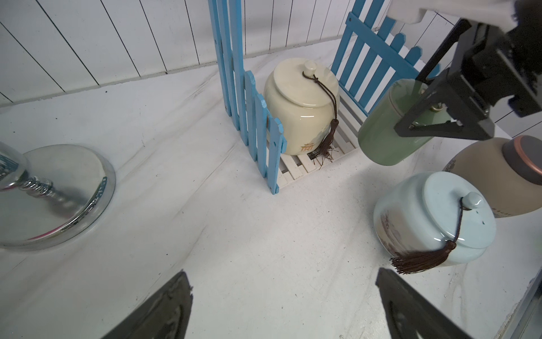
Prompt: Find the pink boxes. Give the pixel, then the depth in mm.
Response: I don't see the pink boxes anywhere in the frame.

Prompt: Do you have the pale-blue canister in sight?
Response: yes

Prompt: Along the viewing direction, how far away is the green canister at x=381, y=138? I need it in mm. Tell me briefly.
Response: 250 mm or so.

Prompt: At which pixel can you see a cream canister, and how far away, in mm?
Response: x=299, y=112, 264 mm

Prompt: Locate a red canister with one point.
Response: I'd need a view that shows the red canister, and this one doesn't.

